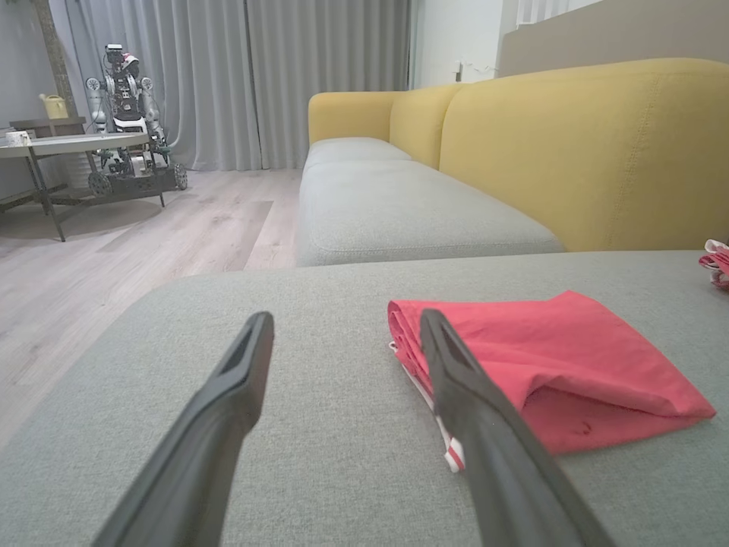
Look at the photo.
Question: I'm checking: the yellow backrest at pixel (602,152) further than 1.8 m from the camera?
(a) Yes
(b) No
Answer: b

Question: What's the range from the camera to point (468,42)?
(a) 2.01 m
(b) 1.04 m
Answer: a

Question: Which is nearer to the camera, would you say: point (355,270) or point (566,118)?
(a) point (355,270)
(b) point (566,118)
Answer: a

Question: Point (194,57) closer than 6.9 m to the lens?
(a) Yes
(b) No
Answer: a

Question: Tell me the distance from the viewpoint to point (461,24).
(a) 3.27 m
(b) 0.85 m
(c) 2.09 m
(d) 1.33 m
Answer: c

